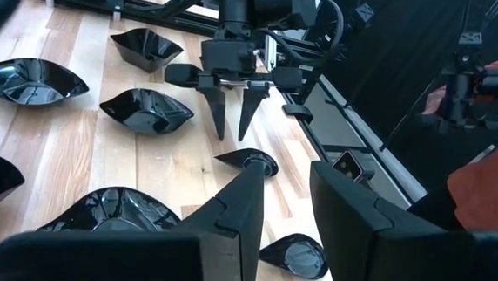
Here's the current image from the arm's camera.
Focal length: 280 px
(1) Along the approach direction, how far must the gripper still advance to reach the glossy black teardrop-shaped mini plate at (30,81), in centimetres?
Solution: 23.5
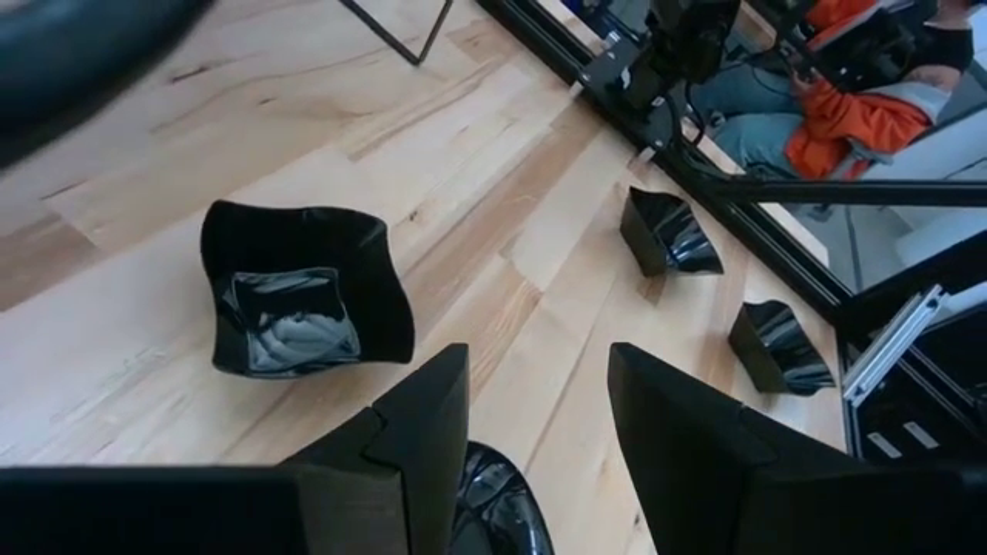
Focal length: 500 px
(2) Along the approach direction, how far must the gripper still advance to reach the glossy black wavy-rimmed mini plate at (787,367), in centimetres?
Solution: 28.3
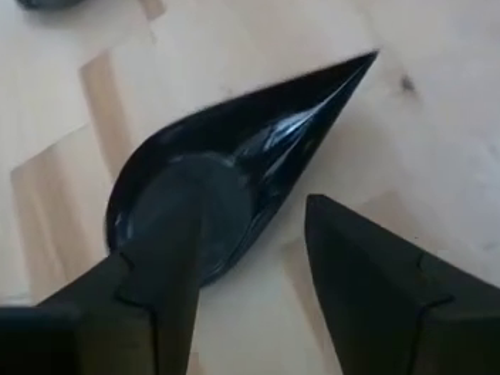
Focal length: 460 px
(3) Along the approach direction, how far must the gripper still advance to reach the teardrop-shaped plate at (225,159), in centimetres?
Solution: 2.7
